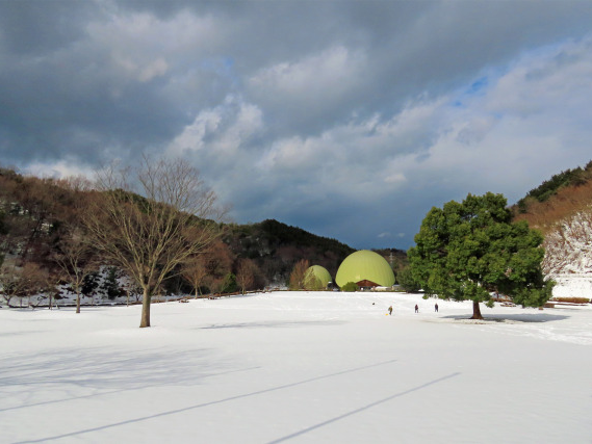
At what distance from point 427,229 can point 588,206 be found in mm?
55484

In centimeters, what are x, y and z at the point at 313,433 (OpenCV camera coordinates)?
(27, 320, 620)

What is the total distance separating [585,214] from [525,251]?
171ft

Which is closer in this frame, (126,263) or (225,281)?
(126,263)

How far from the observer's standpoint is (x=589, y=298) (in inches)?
2071

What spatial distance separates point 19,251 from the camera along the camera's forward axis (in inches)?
2209

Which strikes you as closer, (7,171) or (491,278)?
(491,278)

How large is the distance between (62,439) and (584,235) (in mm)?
77905

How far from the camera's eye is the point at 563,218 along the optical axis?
6988 centimetres

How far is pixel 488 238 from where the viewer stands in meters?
28.1

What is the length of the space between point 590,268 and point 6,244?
267 ft

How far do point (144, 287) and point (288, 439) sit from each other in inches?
736

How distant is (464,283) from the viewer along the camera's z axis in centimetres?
2813

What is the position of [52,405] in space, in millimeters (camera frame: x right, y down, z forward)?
(-4503, 3391, 7683)

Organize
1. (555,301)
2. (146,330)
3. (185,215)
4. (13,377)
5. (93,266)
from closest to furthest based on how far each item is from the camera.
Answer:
(13,377), (146,330), (185,215), (93,266), (555,301)

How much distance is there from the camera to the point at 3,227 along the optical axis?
50543mm

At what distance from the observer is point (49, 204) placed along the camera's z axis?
59.8m

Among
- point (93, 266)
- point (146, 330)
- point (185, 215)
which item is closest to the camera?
point (146, 330)

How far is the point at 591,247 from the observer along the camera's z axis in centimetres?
6313

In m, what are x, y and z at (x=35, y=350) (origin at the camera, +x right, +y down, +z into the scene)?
(-9.29, 4.61, 14.85)

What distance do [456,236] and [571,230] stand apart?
51.2m

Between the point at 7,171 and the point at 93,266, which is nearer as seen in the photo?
the point at 93,266

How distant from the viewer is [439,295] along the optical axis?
29718 mm
